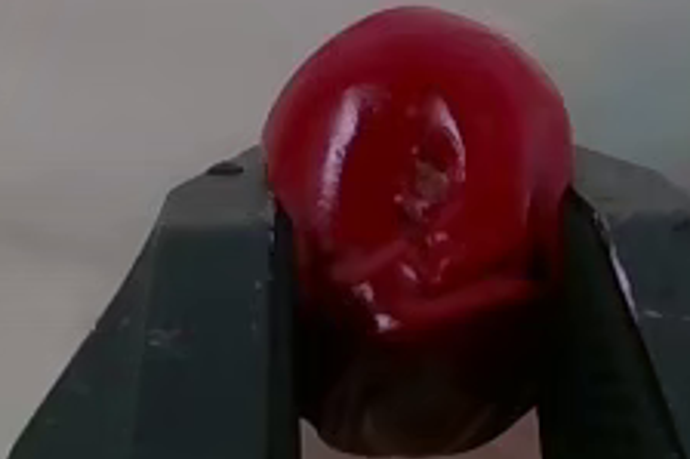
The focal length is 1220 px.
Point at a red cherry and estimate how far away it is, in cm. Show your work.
Pixel: (420, 143)
Edge pixels: (418, 10), (418, 454)
Size in pixels = 454 - 10 = 444 px
Real size ≈ 3.0 cm
Depth = focal length × real size / size in pixels = 1220 × 3.0 / 444 = 8.2 cm
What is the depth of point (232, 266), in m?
0.072
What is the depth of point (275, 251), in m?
0.075
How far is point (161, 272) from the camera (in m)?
0.072
